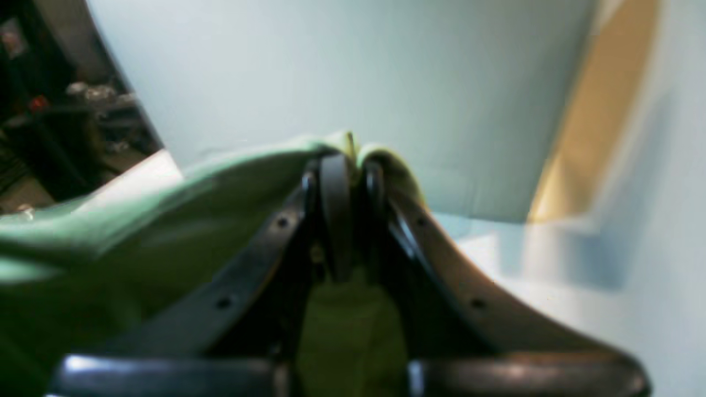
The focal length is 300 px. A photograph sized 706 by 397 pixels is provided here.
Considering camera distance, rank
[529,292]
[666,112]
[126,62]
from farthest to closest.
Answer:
[126,62] → [529,292] → [666,112]

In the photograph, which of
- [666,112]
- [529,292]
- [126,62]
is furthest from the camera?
[126,62]

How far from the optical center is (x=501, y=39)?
38.2 centimetres

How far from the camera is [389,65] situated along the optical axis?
0.441 meters

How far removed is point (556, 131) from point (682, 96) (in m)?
0.126

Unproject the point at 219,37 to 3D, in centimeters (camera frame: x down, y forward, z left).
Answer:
(-26.5, 49.5, 22.1)

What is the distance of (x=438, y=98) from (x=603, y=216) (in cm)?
31.0

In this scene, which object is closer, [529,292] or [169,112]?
[529,292]

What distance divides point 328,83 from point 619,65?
441mm

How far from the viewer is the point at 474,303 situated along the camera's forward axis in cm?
5.6

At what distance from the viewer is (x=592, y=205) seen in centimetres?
49.5

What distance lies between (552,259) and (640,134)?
0.206 meters

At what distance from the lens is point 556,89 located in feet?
1.286

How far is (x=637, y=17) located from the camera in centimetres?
40.6

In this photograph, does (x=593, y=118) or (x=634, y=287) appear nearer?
(x=634, y=287)

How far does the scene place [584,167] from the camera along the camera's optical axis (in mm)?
536

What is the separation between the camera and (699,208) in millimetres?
278

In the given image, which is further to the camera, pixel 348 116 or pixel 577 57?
pixel 348 116

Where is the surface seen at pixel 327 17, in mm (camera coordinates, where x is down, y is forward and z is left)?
(-259, 430, 37)

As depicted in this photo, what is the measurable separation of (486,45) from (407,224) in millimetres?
405

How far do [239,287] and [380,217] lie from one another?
4.6 centimetres

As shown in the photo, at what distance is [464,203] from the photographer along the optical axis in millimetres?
540

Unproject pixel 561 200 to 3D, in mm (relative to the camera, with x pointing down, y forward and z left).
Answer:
(3, 569, -393)
